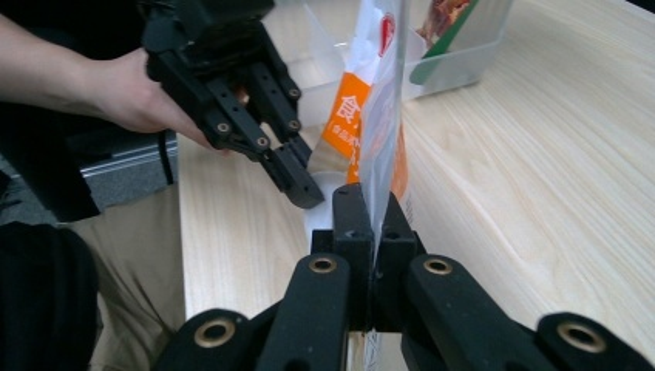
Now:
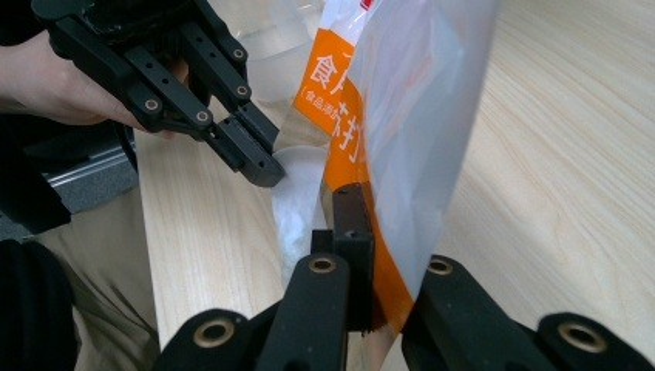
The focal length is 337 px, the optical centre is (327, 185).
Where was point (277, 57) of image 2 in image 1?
[316, 89]
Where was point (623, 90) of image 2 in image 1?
[626, 150]
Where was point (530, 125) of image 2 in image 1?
[538, 173]
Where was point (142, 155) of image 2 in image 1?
[184, 162]
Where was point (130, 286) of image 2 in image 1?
[151, 281]
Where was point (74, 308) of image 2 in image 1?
[99, 294]
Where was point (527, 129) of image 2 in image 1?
[535, 176]
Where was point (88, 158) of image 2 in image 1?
[111, 156]
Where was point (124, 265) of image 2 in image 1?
[148, 260]
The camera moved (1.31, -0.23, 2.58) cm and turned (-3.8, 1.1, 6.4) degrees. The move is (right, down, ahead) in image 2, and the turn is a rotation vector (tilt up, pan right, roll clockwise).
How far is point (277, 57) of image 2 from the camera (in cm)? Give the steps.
In image 1: (316, 89)
Lens distortion: small
Without the rotation = (316, 89) rotated by (3.8, -1.1, -6.4) degrees = (297, 67)
Disparity in x = 297 - 277 = 20 px
Pixels from centre = 297 - 327 = -30 px
Depth = (focal length * move right - pixels from centre * move ahead) / disparity = (337 * 1.31 - (-30) * 2.58) / 20 = (441.47 - (-77.4)) / 20 = 518.87 / 20 = 25.9 cm
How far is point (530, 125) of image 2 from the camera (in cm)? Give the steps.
In image 1: (538, 173)
Lens distortion: small
Without the rotation = (538, 173) rotated by (3.8, -1.1, -6.4) degrees = (527, 128)
Disparity in x = 527 - 530 = -3 px, too small to triangulate
Depth by eye ≈ 25.4 cm
